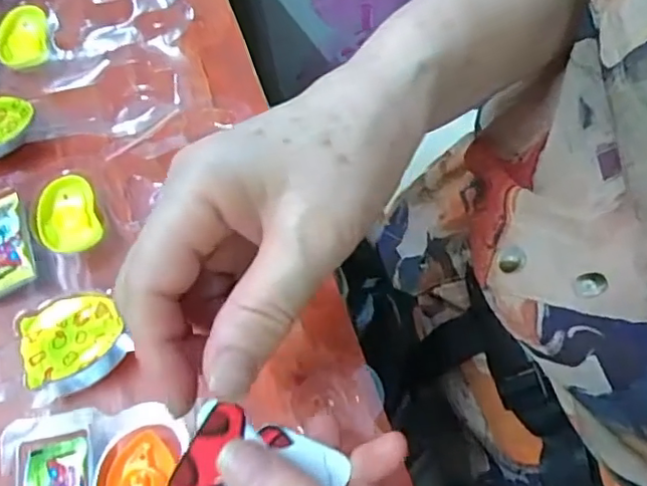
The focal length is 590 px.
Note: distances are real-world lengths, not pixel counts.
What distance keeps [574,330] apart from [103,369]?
0.208 meters

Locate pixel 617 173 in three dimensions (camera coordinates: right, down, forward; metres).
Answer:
(0.121, -0.029, 0.242)

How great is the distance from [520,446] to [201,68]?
0.295 meters

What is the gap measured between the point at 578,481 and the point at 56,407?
0.845 feet

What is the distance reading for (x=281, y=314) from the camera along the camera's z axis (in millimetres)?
186

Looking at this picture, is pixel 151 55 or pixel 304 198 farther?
pixel 151 55

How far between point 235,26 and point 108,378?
242mm

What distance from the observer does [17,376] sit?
284mm

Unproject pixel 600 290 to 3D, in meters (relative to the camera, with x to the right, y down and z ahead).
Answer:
(0.105, 0.018, 0.224)

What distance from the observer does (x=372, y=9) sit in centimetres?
58.1

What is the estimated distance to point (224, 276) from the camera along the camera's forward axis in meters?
0.230

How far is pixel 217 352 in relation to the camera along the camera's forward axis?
0.181m

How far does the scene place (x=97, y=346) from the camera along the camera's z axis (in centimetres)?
28.4

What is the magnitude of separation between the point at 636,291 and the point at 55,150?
0.992 feet

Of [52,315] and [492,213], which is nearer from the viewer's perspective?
[492,213]

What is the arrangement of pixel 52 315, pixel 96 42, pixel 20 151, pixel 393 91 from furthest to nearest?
1. pixel 96 42
2. pixel 20 151
3. pixel 52 315
4. pixel 393 91

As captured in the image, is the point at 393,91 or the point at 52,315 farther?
the point at 52,315

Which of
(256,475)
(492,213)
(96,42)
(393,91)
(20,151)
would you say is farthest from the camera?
(96,42)

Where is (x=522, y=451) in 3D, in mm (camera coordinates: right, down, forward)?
(106, 110, 312)

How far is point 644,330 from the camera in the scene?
20.0 cm

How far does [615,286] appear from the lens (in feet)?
0.726

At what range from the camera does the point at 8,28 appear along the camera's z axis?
0.392 m

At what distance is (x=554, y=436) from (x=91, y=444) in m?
0.225
